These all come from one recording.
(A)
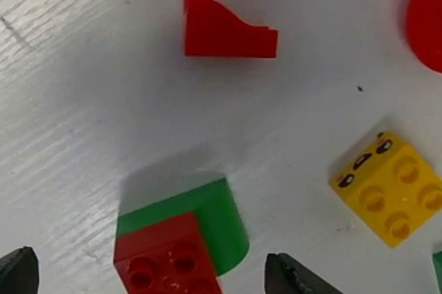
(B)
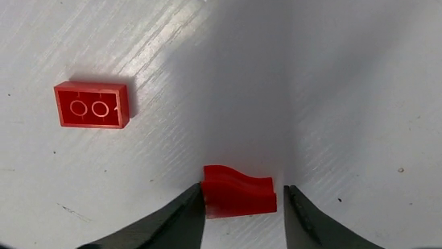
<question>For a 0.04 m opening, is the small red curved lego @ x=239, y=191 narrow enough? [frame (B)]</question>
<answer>yes</answer>
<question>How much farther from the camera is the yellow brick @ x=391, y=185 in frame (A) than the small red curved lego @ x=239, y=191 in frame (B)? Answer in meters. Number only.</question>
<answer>0.060</answer>
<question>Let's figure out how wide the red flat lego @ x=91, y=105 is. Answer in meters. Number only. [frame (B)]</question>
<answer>0.017</answer>
